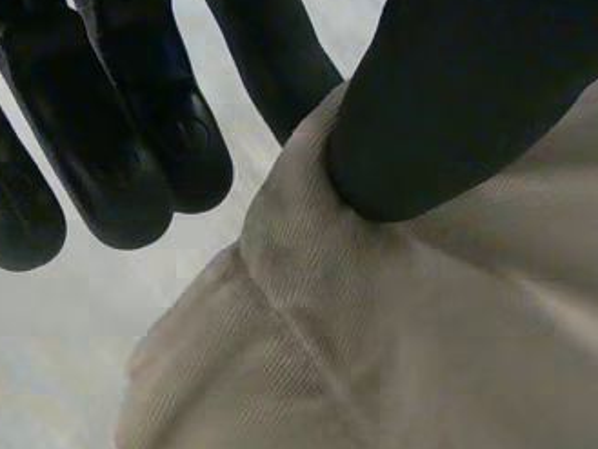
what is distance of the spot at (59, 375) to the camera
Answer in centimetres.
71.7

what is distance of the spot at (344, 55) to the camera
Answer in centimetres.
88.2

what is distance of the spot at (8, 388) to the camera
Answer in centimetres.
70.5

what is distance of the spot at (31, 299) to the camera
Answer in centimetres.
73.7

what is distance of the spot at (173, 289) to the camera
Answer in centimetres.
76.4

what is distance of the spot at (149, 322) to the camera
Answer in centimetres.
74.8

